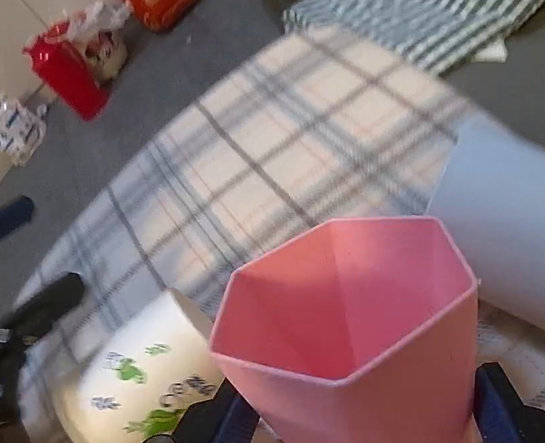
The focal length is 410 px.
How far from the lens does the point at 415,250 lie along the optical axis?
4.12 inches

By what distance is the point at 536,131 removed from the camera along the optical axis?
1.311ft

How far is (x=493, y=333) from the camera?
16.6cm

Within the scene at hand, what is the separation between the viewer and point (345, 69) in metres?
0.26

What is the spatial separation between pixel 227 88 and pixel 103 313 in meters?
0.18

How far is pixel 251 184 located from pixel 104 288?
12.4 centimetres

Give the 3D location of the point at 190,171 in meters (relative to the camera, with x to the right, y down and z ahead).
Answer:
(-0.056, -0.033, 0.273)

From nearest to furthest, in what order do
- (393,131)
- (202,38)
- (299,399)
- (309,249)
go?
(299,399), (309,249), (393,131), (202,38)

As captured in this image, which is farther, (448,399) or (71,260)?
(71,260)

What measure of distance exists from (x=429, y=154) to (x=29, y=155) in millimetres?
1482

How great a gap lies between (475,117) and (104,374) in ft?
0.78

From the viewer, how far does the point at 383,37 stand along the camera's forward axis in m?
0.51

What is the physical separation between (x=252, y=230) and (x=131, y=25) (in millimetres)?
1556

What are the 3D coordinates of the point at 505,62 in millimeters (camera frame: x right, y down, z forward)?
(290, -219, 448)

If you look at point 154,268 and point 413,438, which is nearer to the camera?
point 413,438

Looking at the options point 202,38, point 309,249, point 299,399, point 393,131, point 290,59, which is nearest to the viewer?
point 299,399

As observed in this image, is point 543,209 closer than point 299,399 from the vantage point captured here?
No

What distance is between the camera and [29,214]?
23.3 centimetres

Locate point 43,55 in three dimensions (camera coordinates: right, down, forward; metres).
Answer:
(-0.687, -0.480, 0.990)

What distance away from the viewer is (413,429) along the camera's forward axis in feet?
0.26

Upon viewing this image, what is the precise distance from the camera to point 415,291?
10.9cm

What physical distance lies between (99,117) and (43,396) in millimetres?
1161

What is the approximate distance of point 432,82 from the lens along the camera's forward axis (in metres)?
0.23
